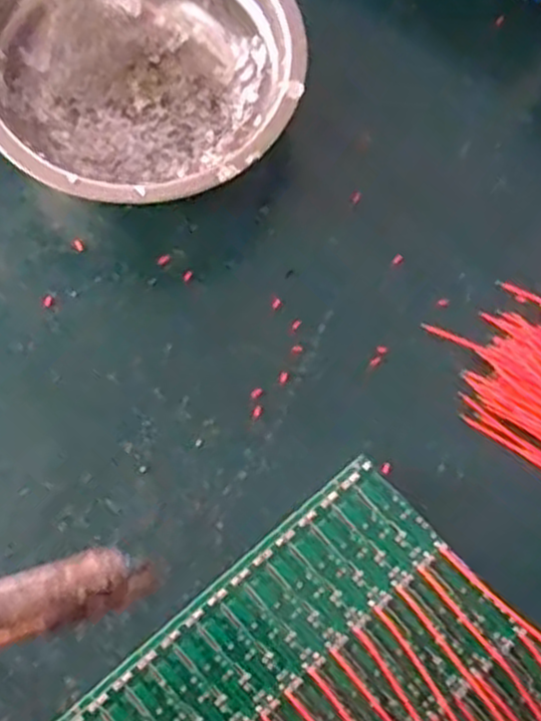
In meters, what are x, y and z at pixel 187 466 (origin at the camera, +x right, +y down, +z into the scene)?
(-0.032, 0.041, 0.302)

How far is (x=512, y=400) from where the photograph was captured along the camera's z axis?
1.022 ft

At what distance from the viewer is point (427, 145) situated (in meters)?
0.356

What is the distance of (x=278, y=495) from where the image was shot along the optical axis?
0.301 meters

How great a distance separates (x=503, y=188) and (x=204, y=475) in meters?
0.179

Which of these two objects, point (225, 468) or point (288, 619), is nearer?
point (288, 619)

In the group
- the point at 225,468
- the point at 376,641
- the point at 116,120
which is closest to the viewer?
the point at 376,641

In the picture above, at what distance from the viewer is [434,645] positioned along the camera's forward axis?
27.0cm

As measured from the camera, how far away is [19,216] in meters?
0.333

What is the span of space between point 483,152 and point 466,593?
0.630ft

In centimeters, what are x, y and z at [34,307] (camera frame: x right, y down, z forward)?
(-9.5, -2.1, 32.0)

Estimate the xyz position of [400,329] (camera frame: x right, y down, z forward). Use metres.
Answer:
(0.052, -0.012, 0.324)

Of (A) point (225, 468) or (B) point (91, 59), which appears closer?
(A) point (225, 468)

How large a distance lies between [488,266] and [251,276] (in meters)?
0.099

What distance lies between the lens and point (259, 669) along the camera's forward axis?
0.869 feet

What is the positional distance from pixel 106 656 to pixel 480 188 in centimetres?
24.6

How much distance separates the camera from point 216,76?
1.166 feet

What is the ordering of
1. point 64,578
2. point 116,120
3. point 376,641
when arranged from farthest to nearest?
point 116,120 → point 376,641 → point 64,578

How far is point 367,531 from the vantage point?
0.930 feet

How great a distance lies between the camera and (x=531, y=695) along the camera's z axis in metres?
0.267

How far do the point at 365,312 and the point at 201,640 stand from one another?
0.476ft
